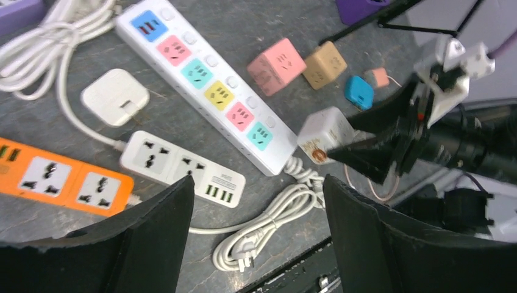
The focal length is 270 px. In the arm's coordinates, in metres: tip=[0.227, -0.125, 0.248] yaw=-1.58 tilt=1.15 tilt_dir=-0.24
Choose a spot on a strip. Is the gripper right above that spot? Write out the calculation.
Strip: at (201, 79)
Spot straight below the gripper: (180, 194)
Error right in the picture ≈ 0.013 m
Error up in the picture ≈ 0.155 m
Picture right, in the arm's axes = (cos(yaw), sin(yaw)) = (cos(-1.58), sin(-1.58)) = (-0.009, -1.000)
Picture up, in the arm's axes = (-sin(yaw), cos(yaw)) = (1.000, -0.009)
Move = error right * picture right + error up * picture up = 0.013 * (-0.009, -1.000) + 0.155 * (1.000, -0.009) = (0.155, -0.014) m
Target = tip + move = (0.227, -0.125) + (0.155, -0.014) = (0.382, -0.139) m
Distance to move = sqrt(0.155^2 + (-0.014)^2) = 0.156 m
Lined up (within 0.02 m)? 0.156 >= 0.02, so no
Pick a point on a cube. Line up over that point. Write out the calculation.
Cube: at (323, 131)
Spot straight below the gripper: (180, 194)
Error right in the picture ≈ 0.158 m
Error up in the picture ≈ 0.080 m
Picture right, in the arm's axes = (cos(yaw), sin(yaw)) = (cos(-1.58), sin(-1.58)) = (-0.009, -1.000)
Picture up, in the arm's axes = (-sin(yaw), cos(yaw)) = (1.000, -0.009)
Move = error right * picture right + error up * picture up = 0.158 * (-0.009, -1.000) + 0.080 * (1.000, -0.009) = (0.079, -0.159) m
Target = tip + move = (0.227, -0.125) + (0.079, -0.159) = (0.306, -0.284) m
Distance to move = sqrt(0.079^2 + (-0.159)^2) = 0.178 m
Lined up to begin with (within 0.02 m)? 0.178 >= 0.02, so no
